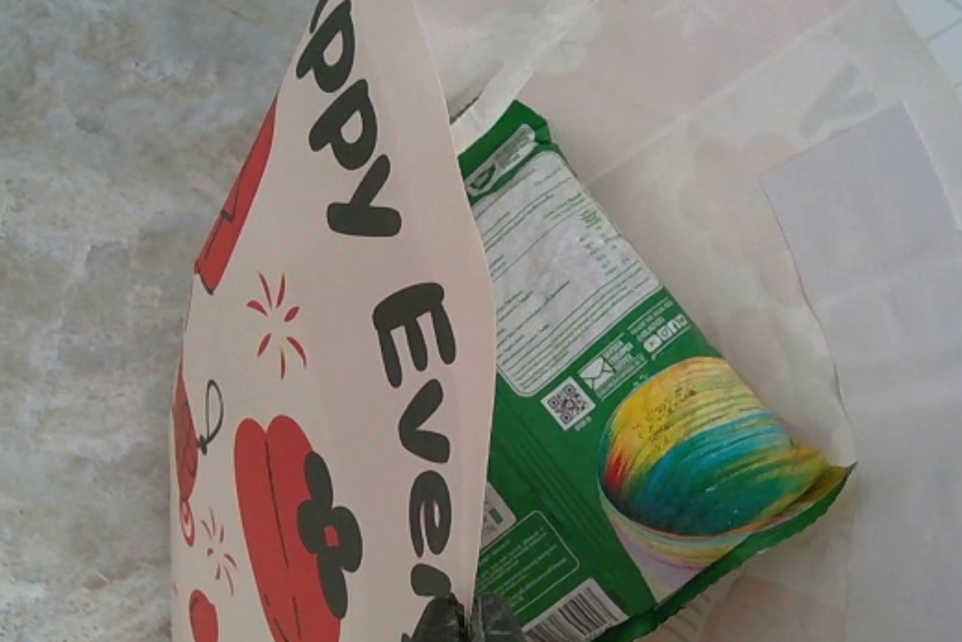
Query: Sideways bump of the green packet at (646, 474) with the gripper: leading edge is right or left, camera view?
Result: right
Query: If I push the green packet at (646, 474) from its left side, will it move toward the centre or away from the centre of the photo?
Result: away from the centre
